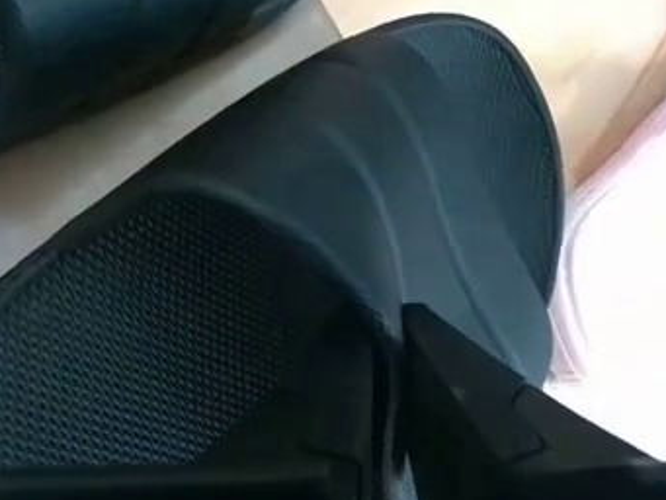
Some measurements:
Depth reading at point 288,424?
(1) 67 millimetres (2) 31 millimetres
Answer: 1
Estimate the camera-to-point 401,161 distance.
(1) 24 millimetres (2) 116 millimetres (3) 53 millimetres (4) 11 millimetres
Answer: 2
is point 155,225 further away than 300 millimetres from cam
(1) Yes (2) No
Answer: 2
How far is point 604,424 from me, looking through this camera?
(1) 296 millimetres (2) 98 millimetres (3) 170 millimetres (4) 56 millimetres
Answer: 1
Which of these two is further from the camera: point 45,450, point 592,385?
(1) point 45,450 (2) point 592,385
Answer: 2
